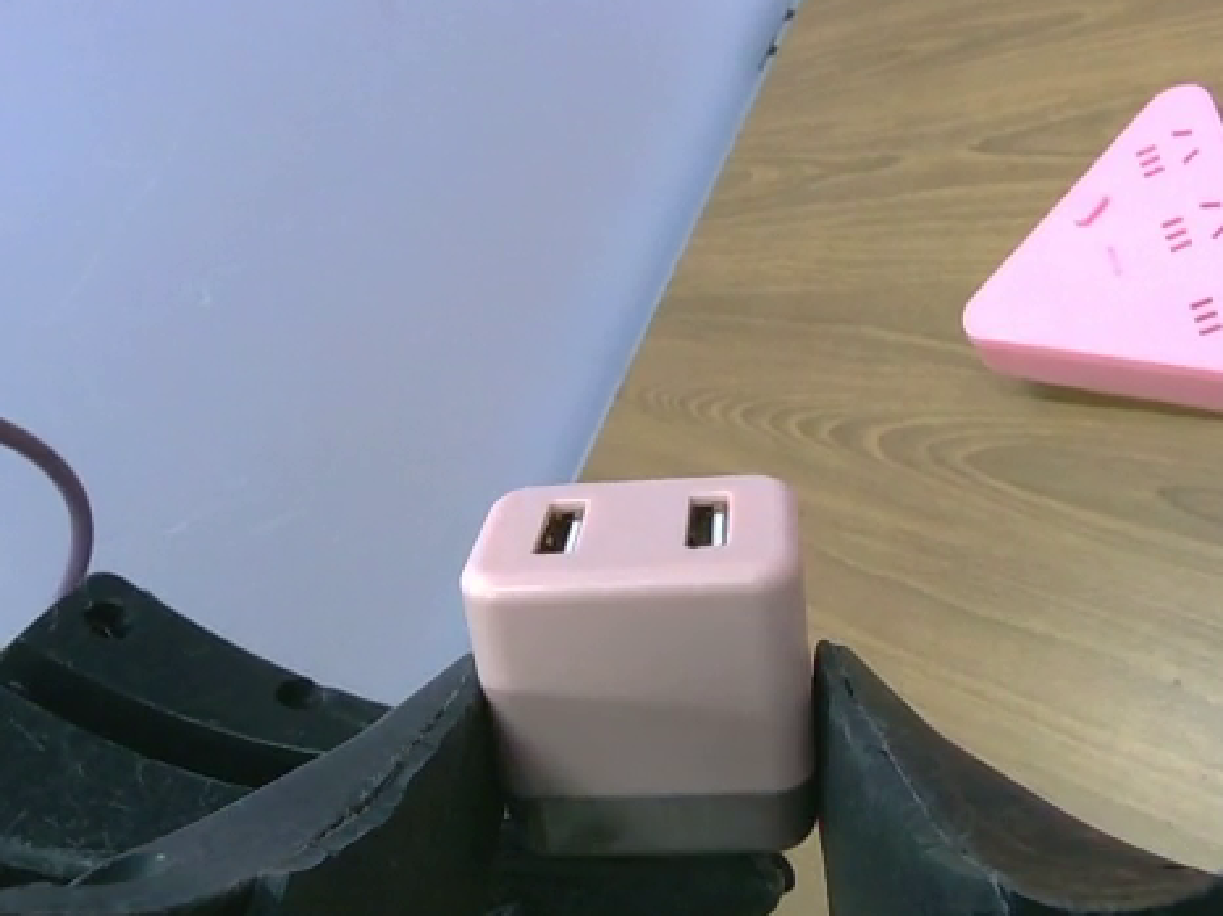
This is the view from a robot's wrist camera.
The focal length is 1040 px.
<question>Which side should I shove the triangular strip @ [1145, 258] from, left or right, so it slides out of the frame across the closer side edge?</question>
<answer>left</answer>
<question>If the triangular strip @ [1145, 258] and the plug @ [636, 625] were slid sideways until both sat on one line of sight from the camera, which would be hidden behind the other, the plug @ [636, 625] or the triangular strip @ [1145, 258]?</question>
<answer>the triangular strip</answer>
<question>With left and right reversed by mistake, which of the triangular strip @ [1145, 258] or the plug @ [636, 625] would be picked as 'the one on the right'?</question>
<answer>the plug</answer>
